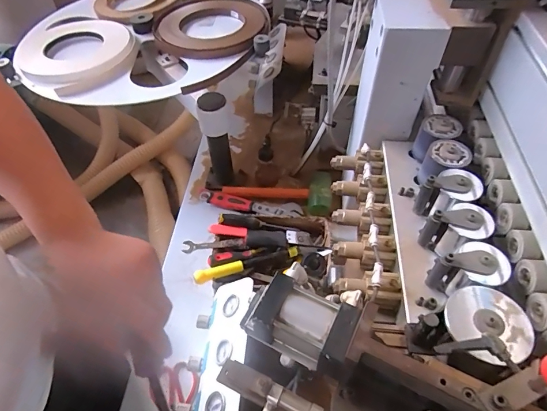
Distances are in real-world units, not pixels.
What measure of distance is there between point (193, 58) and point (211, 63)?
49mm

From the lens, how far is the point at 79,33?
1041 mm

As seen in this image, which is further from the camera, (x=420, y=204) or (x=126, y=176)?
(x=126, y=176)

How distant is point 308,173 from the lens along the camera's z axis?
1.130 meters

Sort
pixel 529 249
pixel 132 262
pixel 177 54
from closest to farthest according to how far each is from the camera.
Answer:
1. pixel 132 262
2. pixel 529 249
3. pixel 177 54

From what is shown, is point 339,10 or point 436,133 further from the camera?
point 339,10

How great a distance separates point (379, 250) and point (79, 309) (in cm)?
46.9

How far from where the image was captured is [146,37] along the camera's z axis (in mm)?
1063

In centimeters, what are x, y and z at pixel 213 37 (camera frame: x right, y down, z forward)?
(-16.7, -46.3, 101.5)

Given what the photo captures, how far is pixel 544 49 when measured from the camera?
526 millimetres

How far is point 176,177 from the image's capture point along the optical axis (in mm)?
1889

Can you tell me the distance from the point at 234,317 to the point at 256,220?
0.299 metres

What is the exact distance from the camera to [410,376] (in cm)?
40.7

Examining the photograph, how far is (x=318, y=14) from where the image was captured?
3.956ft

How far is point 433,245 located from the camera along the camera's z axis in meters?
0.629

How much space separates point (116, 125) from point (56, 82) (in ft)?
4.095

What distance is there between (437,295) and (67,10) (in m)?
1.313

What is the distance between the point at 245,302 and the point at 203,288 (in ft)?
0.750

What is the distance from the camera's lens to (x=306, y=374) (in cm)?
78.5

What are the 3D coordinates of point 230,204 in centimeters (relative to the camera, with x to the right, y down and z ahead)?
(-12.5, -0.4, 105.4)

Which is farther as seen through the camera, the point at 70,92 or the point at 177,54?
the point at 177,54

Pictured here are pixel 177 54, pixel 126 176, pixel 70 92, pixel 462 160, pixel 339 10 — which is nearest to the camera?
pixel 462 160

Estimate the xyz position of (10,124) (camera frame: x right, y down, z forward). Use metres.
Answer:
(-0.285, -0.087, 0.386)
